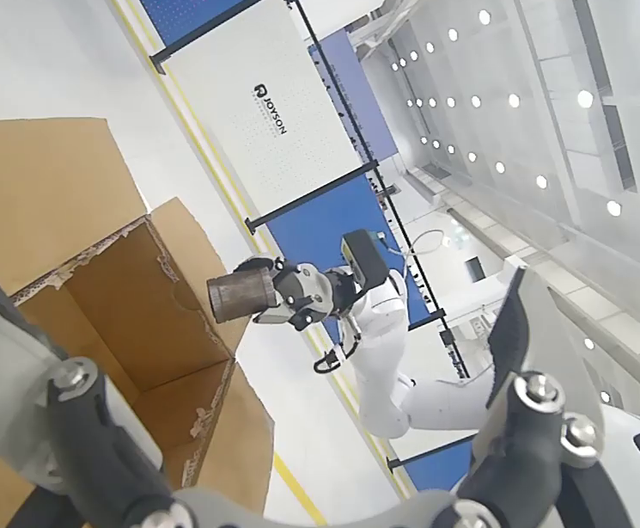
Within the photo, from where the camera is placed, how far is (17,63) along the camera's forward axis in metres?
1.542

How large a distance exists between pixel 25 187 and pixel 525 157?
819.7cm

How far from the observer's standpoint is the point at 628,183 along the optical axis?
219.06 inches

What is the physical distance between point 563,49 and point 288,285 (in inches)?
268.01

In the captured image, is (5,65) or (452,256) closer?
(5,65)

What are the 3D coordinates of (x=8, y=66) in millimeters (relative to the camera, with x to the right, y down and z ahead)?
(-1188, -751, 1486)

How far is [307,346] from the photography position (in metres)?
3.596

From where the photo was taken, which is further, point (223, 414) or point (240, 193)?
point (240, 193)

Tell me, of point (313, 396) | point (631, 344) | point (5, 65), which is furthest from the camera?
point (631, 344)

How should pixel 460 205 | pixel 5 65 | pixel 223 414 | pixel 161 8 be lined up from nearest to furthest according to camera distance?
pixel 223 414 → pixel 5 65 → pixel 161 8 → pixel 460 205

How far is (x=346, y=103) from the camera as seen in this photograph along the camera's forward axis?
297.1 cm

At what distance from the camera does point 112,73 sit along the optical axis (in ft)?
7.466

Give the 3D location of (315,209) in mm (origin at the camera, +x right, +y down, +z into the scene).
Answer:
(-34, -432, 3265)

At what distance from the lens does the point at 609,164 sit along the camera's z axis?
18.605ft

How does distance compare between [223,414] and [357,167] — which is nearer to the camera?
[223,414]

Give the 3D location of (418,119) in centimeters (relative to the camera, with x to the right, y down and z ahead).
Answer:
(199.6, -290.4, 824.1)

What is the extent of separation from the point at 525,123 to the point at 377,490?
20.432ft

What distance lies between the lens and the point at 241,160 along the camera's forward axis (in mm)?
3141

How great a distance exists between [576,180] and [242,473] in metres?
7.382

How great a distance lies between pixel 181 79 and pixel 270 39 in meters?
0.706

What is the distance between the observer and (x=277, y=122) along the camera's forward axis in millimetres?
3013

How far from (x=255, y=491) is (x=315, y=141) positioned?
283.0 cm

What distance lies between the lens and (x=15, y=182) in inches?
11.84
